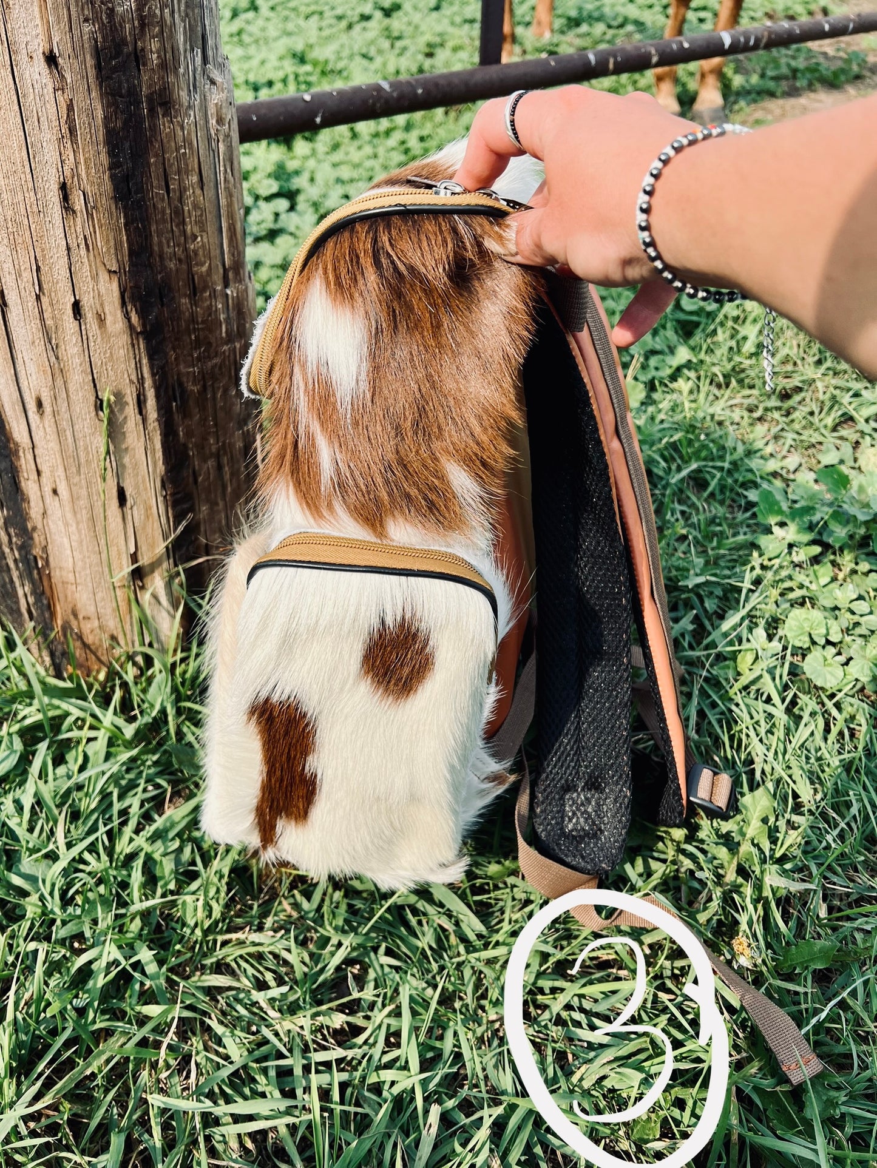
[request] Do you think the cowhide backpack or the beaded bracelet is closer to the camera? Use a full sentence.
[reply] For the cowhide backpack versus the beaded bracelet, closer to the camera is the beaded bracelet.
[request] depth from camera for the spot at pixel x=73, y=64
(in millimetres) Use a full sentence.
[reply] Looking through the camera, the spot at pixel x=73, y=64 is about 563 mm away.
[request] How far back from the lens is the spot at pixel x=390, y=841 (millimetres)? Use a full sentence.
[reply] The scene depth at the spot at pixel x=390, y=841 is 641 mm.
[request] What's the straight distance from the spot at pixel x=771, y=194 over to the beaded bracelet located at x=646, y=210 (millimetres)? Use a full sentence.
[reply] The distance from the spot at pixel x=771, y=194 to the beaded bracelet located at x=646, y=210 is 53 mm.
